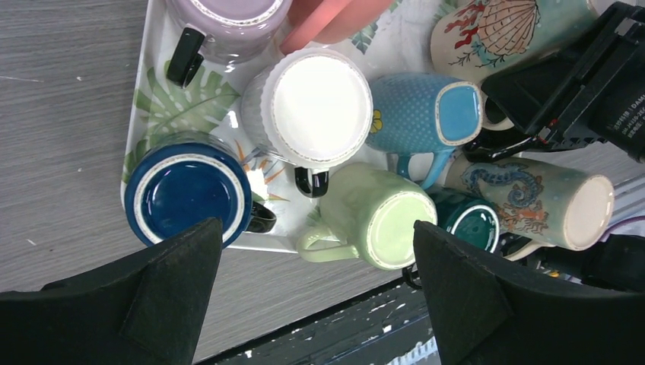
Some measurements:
> camera to the surface at (266, 110) distance pls
In metres, please. A rough figure will do. Answer in a sentence.
Along the camera's viewing axis, the surface at (266, 110) is 0.22 m out.
> How far off is the surface at (96, 182) from whoever took this picture, in metres? A rough figure will do. Answer in a sentence.
The depth of the surface at (96, 182) is 0.27 m.
> Not the pixel distance, the real one: how far is the surface at (464, 267) from the surface at (96, 182), in metres? A rough figure will do. Answer in a sentence.
The actual distance between the surface at (464, 267) and the surface at (96, 182) is close to 0.29 m.
